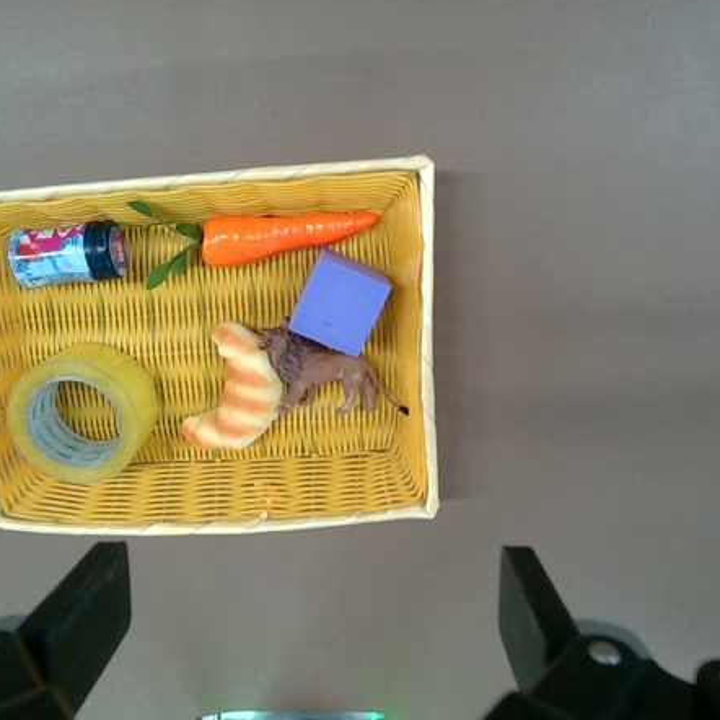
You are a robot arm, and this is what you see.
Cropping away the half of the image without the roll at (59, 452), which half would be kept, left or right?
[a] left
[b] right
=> a
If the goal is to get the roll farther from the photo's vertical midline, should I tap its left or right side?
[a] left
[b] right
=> b
